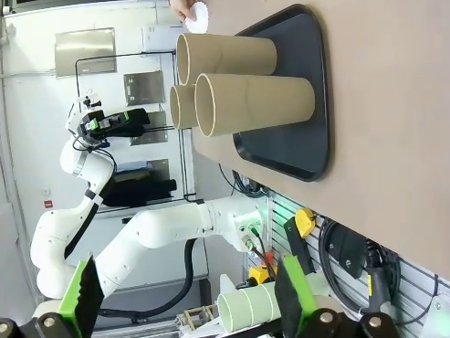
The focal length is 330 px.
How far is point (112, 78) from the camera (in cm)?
409.6
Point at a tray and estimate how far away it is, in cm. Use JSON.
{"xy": [293, 150], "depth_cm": 52.0}
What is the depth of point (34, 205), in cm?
413.1
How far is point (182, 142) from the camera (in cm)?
423.7
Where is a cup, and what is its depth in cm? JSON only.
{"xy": [202, 52], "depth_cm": 47.6}
